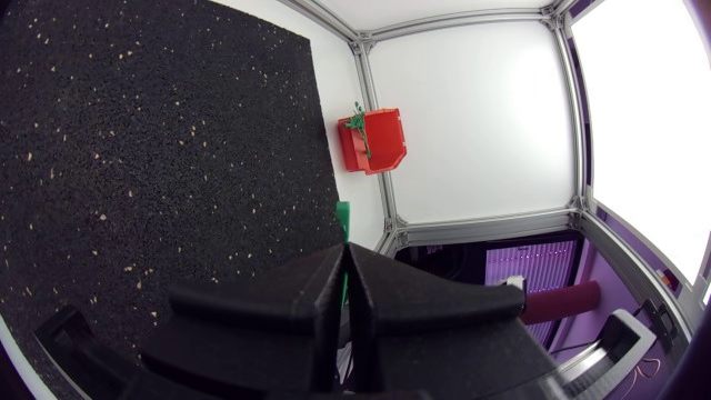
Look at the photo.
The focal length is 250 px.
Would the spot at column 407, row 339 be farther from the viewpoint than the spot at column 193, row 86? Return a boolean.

False

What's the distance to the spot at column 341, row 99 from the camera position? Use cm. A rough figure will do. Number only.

66

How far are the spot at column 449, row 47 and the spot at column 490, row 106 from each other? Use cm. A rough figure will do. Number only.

24

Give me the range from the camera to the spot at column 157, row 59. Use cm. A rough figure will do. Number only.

19

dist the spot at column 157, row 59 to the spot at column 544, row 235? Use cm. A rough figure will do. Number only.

306

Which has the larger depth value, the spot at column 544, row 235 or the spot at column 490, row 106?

spot at column 544, row 235

